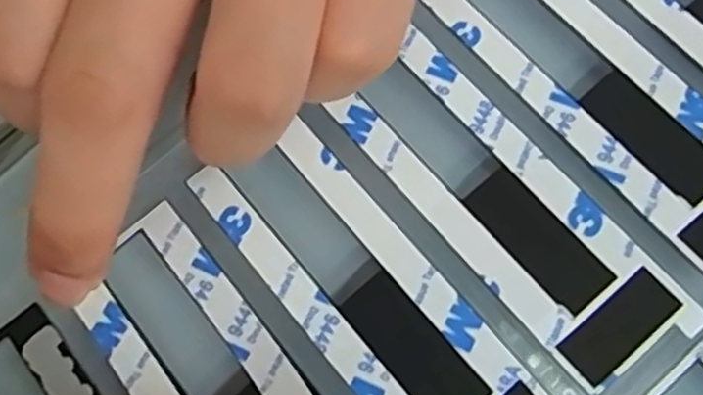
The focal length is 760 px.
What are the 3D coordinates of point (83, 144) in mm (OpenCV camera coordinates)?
(-44, -9, 128)

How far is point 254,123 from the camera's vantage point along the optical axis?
0.119 m

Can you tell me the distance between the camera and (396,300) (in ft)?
0.496

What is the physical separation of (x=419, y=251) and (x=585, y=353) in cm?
3.7

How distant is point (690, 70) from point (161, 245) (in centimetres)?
11.7

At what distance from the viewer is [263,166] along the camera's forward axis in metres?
0.166

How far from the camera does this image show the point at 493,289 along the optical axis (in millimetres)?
149

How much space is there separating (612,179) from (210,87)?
0.083 metres

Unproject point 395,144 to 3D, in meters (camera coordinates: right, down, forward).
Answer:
(0.009, -0.011, 0.161)

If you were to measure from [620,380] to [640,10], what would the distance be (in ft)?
0.260

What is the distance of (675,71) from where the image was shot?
0.157 m

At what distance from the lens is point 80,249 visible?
5.59 inches

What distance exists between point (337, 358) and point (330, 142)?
45 mm

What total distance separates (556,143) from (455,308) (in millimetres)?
40

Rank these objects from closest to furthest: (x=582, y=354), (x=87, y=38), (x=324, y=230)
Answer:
(x=87, y=38), (x=582, y=354), (x=324, y=230)

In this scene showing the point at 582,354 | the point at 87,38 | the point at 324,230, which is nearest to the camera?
the point at 87,38

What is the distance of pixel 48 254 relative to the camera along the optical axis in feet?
0.474

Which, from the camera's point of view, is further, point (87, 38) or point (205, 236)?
point (205, 236)

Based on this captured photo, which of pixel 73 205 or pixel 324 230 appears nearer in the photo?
pixel 73 205

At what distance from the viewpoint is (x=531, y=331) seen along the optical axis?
146 millimetres

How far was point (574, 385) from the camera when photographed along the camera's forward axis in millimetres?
141

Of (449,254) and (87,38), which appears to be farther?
(449,254)

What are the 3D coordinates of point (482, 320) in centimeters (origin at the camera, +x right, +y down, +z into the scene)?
(2.5, 2.4, 14.7)
